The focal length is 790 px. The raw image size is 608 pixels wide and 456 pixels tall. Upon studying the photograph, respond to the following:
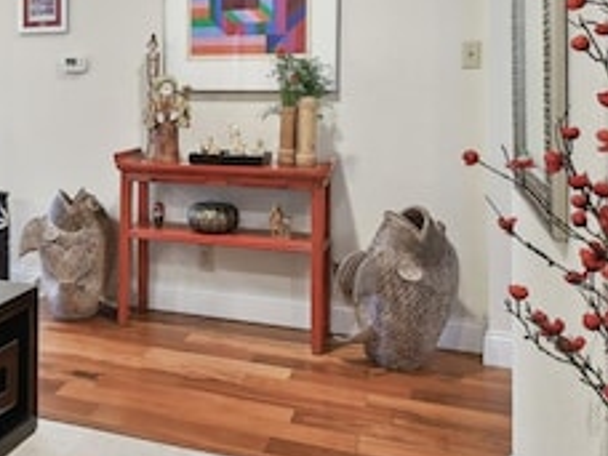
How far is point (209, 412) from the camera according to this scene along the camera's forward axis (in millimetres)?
3120

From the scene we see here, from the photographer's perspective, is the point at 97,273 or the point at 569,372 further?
the point at 97,273

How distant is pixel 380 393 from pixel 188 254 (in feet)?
4.18

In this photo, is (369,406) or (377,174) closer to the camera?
(369,406)

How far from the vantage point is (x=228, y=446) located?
9.40 feet

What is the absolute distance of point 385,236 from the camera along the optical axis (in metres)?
3.68

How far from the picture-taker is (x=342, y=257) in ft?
13.3

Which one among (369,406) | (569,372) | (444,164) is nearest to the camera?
(569,372)

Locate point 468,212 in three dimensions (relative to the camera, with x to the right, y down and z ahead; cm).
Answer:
(70, -10, 394)

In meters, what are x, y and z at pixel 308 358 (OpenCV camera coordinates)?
(-0.02, 0.56, 3.74)

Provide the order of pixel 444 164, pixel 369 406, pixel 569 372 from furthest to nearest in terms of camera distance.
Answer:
1. pixel 444 164
2. pixel 369 406
3. pixel 569 372

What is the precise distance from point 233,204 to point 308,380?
3.24ft

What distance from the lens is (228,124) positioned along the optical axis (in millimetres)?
4051

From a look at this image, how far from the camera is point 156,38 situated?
3999 mm

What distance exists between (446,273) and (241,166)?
973 mm

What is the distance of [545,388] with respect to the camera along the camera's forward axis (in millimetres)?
1889

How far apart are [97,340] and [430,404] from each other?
1482mm

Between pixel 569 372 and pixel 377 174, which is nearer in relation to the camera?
pixel 569 372

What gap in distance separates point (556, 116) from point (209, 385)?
7.15 feet

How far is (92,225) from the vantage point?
4.02 m

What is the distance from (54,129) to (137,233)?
2.82 ft

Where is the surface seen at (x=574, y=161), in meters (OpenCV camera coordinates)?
(0.39, -0.11, 1.34)

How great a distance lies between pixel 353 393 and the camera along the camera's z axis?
3420 millimetres
